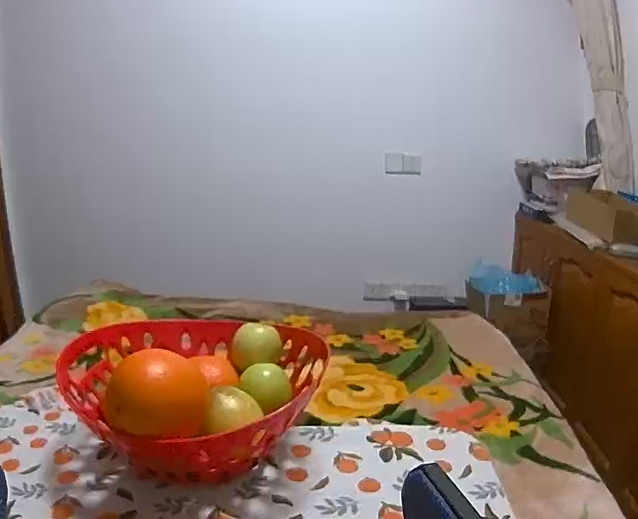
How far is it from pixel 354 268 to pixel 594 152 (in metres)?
1.379

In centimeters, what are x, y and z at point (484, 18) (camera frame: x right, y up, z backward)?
(85.5, 116.6, -202.7)

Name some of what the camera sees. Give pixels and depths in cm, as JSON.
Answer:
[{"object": "red basket", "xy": [201, 456], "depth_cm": 32.0}]

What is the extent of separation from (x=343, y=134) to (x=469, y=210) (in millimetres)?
703

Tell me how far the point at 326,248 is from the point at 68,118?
1.422 m

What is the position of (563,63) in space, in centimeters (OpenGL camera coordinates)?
(129.3, 101.0, -207.8)

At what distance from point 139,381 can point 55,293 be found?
236.6 centimetres

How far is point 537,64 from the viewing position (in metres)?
2.085

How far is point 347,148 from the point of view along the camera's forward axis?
2179mm

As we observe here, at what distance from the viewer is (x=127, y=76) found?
79.88 inches

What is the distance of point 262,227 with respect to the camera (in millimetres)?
2258

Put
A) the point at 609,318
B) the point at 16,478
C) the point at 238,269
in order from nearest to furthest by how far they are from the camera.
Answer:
the point at 16,478
the point at 609,318
the point at 238,269

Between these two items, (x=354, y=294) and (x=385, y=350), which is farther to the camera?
(x=354, y=294)

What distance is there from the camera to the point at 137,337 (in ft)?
1.603

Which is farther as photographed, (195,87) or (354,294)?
(354,294)

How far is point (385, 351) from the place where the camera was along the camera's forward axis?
1.292 meters

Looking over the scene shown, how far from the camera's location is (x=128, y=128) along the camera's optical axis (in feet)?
6.880

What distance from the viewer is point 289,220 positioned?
2.255 metres
